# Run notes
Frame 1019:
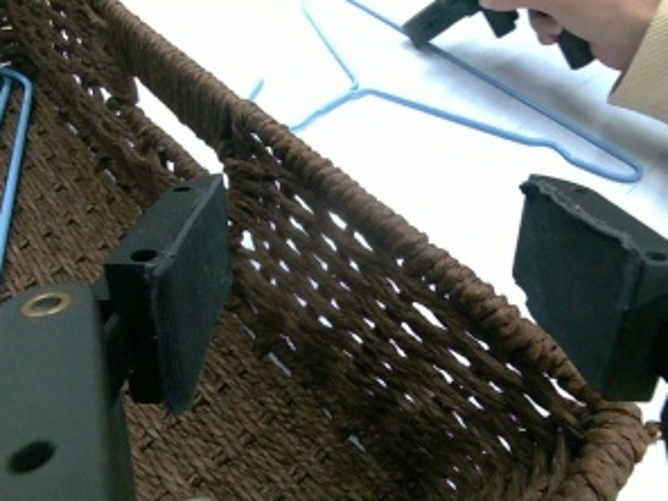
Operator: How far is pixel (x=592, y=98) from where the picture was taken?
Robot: 0.420 metres.
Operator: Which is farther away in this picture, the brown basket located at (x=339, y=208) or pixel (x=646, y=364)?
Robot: The brown basket located at (x=339, y=208).
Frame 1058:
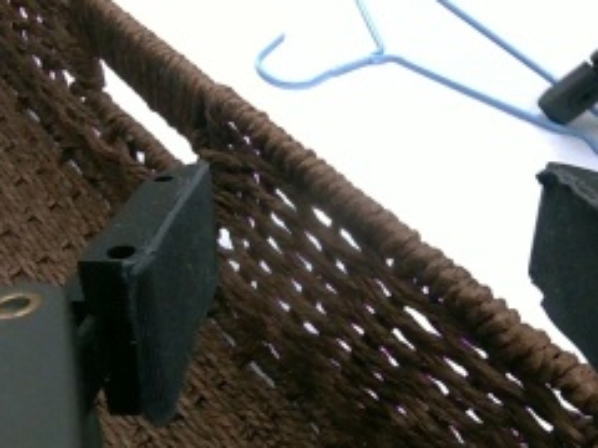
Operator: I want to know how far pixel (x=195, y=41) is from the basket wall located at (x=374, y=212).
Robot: 0.288 metres.
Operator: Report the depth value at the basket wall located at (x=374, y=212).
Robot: 0.138 metres.
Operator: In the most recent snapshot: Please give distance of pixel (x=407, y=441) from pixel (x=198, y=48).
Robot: 0.301 metres.
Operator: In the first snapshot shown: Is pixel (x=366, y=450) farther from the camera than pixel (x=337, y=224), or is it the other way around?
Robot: Pixel (x=366, y=450).
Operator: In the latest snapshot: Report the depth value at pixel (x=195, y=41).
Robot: 0.383 metres.
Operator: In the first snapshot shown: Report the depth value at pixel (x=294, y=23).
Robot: 0.423 metres.
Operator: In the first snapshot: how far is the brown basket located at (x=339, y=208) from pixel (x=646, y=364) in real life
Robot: 0.092 metres.
